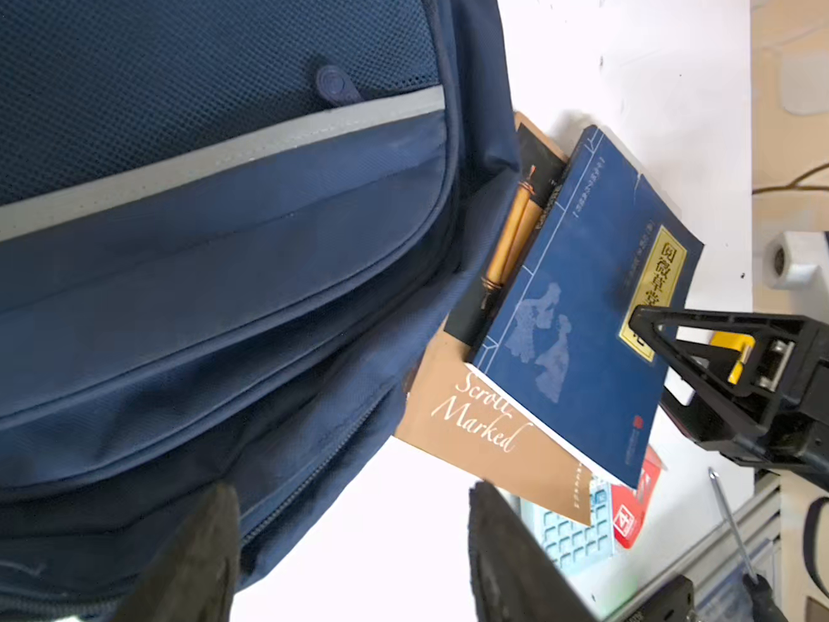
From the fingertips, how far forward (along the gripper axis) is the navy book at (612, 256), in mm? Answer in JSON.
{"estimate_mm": 199}
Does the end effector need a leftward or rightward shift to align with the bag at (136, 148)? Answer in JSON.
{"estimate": "left"}
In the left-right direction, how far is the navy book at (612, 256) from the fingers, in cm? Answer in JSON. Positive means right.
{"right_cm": 17.8}
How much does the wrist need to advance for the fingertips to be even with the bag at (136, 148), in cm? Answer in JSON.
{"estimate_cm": 8.0}
